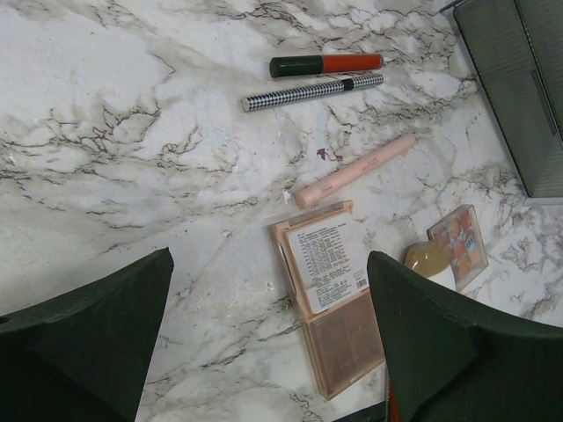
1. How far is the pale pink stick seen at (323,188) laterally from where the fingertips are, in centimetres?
4 to the right
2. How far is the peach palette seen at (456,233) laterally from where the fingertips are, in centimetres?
17 to the right
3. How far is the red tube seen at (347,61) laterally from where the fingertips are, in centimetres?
5 to the right
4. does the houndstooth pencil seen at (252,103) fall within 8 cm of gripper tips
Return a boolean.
False
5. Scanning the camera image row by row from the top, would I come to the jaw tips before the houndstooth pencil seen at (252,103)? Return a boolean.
False
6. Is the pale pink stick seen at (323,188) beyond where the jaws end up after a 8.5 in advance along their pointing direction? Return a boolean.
False
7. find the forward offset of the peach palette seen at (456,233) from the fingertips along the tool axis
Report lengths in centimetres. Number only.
12
